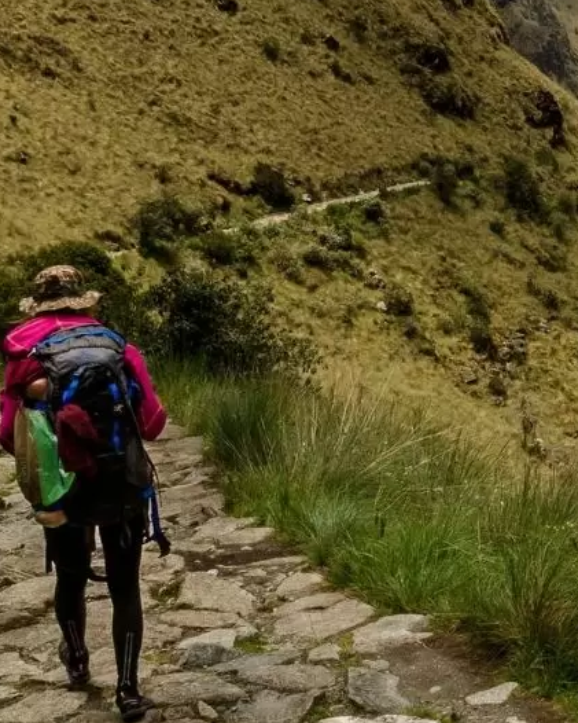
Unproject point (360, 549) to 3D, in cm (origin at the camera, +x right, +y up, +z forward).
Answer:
(38, -101, 573)

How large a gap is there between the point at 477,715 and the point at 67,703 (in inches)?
69.6

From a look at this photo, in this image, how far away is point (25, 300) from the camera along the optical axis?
4.75 m

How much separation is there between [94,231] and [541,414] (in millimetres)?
16072

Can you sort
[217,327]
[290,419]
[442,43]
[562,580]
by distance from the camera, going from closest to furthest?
1. [562,580]
2. [290,419]
3. [217,327]
4. [442,43]

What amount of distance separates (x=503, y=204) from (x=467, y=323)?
15147 mm

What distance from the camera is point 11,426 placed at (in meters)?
4.52

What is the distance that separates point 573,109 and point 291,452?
68166mm

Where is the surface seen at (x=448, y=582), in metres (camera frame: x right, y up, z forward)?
(0.75, -1.04, 5.04)

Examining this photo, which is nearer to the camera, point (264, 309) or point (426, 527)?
point (426, 527)

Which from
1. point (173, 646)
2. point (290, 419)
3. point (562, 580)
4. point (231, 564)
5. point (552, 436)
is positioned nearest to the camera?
point (562, 580)

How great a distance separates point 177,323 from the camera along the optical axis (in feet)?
48.8

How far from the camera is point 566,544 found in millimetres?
4761

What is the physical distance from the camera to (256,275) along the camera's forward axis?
121ft

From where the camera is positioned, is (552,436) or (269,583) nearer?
(269,583)

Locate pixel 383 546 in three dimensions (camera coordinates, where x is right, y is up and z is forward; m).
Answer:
(0.49, -0.97, 5.56)

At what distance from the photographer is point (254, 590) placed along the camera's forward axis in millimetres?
5879

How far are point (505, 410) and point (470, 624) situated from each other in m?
29.5

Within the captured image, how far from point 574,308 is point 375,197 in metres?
10.1

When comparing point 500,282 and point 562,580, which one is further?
point 500,282

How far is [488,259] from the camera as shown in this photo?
4653 cm

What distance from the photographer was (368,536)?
5813mm

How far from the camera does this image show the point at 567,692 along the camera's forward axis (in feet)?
13.2
